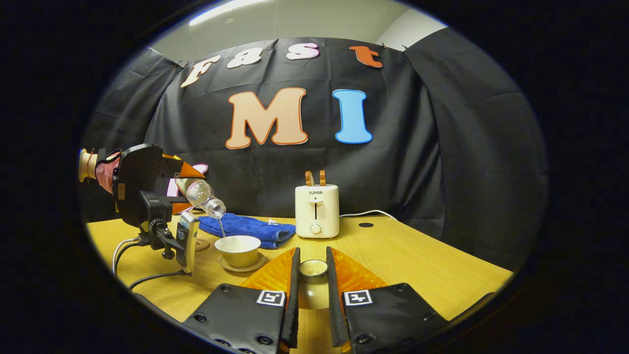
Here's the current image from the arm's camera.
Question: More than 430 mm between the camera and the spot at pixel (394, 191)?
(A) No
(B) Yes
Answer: B

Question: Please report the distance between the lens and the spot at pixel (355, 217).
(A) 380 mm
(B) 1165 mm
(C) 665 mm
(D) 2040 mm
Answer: C

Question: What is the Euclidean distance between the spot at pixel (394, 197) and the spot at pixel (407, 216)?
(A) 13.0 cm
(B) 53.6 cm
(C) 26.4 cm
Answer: A

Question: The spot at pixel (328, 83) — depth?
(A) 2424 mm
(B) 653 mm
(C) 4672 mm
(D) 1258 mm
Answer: B

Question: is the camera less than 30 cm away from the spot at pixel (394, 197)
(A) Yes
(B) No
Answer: B

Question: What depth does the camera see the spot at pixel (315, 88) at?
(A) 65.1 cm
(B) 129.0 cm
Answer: A

